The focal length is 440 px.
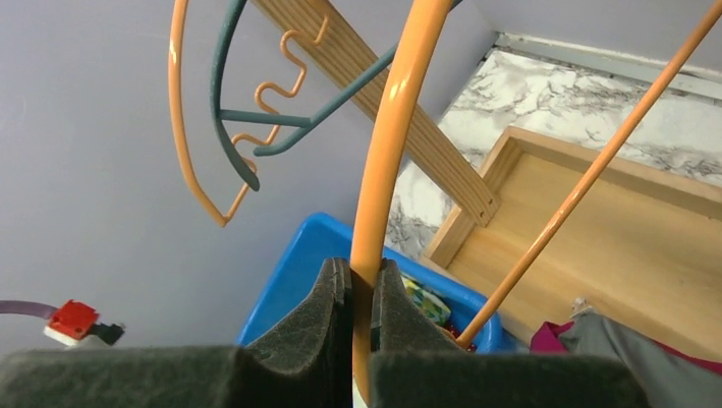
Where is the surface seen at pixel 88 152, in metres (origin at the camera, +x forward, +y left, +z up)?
(0.589, 0.354, 0.067)

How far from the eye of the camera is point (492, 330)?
1.409ft

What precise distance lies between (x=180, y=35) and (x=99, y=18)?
31.7cm

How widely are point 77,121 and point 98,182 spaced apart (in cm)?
8.5

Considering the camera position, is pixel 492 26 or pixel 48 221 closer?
pixel 48 221

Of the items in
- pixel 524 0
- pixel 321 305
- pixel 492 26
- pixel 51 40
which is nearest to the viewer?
pixel 321 305

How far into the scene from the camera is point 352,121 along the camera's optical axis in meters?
0.758

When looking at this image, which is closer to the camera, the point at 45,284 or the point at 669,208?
the point at 669,208

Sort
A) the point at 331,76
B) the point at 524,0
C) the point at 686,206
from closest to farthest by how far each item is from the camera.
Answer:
the point at 331,76
the point at 686,206
the point at 524,0

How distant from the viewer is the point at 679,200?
45.5 centimetres

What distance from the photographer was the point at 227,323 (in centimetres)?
81.1

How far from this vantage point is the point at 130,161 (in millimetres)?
618

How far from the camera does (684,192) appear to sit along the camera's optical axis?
43.3 cm

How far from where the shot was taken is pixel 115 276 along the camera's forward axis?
676 mm

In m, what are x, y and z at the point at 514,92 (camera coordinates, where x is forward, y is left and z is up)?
(0.704, -0.249, 0.181)

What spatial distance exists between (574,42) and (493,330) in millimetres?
478

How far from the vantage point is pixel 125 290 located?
693mm

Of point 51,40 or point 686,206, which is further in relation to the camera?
point 51,40

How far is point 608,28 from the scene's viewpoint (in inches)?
22.82

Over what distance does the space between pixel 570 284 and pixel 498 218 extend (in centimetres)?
14.2

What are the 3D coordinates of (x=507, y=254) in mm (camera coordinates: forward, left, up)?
(585, -198, -69)

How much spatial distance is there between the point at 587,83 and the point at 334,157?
1.350 ft

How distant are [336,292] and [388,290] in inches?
0.51
